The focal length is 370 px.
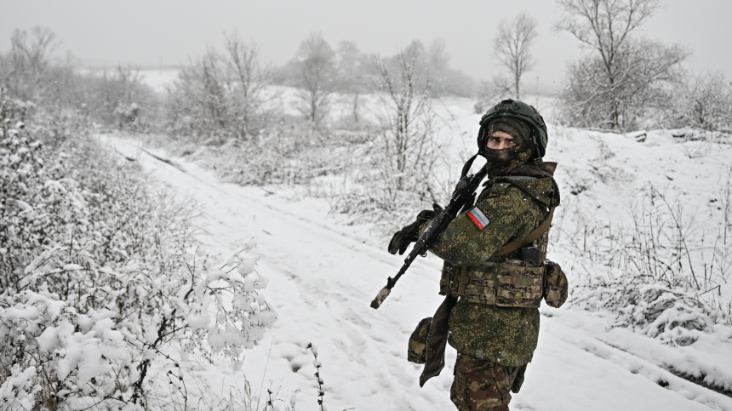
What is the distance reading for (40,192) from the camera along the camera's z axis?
4375 millimetres

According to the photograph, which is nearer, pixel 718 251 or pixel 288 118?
pixel 718 251

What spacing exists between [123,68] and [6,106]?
44.7 m

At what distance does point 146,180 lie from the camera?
10859 mm

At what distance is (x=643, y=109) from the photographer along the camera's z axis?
14328 millimetres

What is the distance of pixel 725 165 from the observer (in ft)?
26.2

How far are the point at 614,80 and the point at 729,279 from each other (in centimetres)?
1355

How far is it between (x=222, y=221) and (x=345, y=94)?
979 inches

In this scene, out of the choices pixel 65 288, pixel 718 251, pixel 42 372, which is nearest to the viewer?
pixel 42 372

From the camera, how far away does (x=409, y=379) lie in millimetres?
2977

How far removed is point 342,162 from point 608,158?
7.66m

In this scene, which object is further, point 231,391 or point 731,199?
point 731,199

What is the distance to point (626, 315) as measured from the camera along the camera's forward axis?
3.69 m

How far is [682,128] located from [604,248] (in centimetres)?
699

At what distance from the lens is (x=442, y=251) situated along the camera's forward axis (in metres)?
1.74

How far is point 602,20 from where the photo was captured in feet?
50.4

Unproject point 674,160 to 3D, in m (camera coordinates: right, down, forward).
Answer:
(7.24, -1.06, 8.60)

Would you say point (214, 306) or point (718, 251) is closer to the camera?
point (214, 306)

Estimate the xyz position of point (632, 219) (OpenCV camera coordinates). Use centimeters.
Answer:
(535, 29, 735)

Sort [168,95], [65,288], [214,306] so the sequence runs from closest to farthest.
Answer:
[65,288]
[214,306]
[168,95]

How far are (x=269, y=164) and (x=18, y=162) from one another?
906 cm

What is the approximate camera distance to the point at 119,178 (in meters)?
8.19

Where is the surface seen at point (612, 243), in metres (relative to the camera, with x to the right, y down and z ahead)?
(4.12, 0.64, 6.12)
